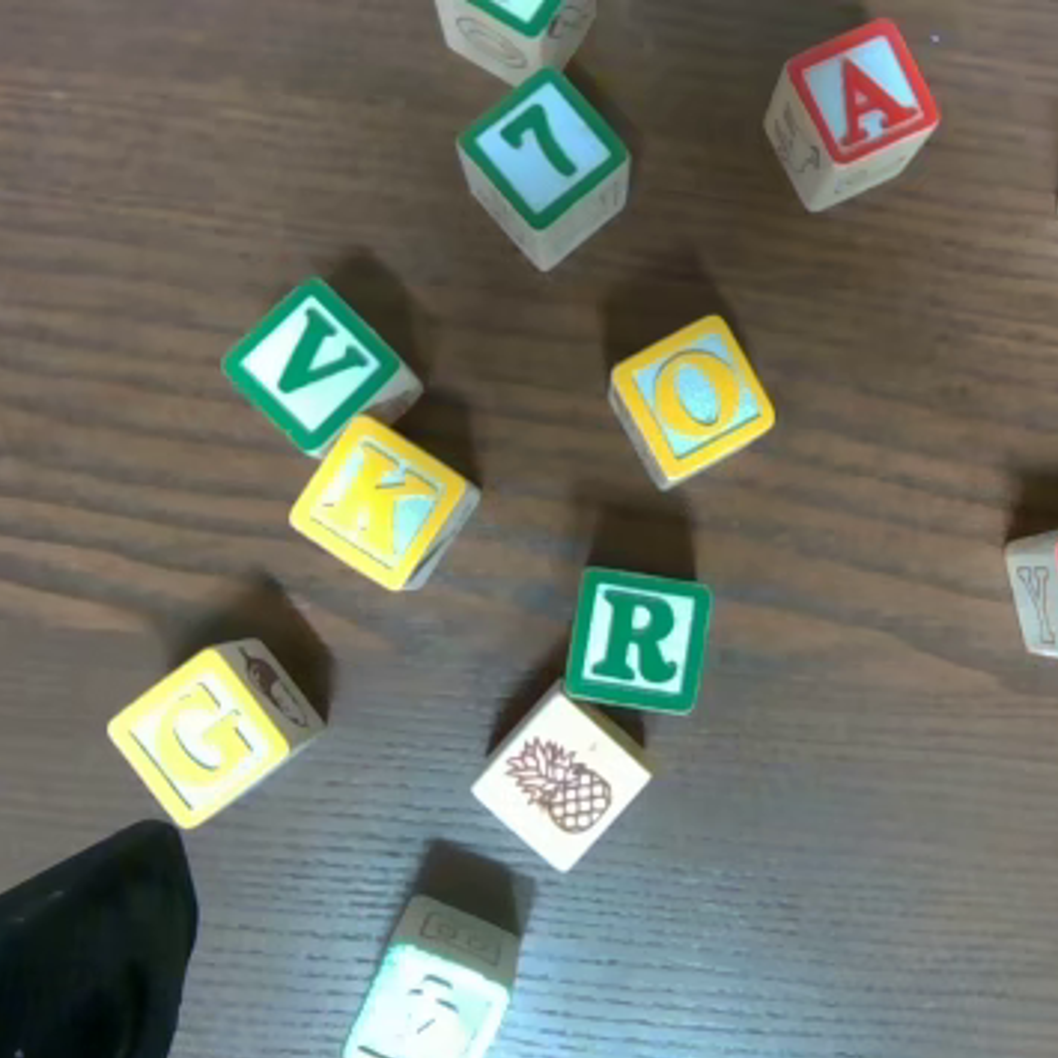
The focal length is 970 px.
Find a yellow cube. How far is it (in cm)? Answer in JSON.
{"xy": [382, 508], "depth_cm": 21.7}
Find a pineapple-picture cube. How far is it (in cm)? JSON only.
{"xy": [567, 773], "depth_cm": 21.8}
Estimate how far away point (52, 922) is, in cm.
7.8
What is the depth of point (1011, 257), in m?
0.260
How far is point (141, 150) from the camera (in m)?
0.246
